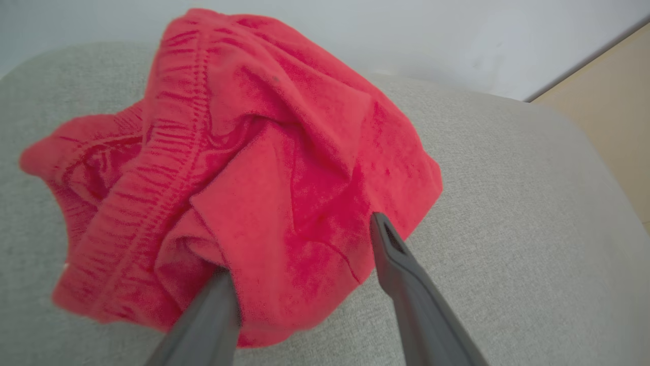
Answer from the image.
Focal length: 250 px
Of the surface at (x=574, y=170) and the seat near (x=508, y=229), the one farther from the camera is the surface at (x=574, y=170).
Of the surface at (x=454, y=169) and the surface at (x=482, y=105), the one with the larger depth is the surface at (x=482, y=105).
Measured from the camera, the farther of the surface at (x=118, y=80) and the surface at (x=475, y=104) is the surface at (x=475, y=104).
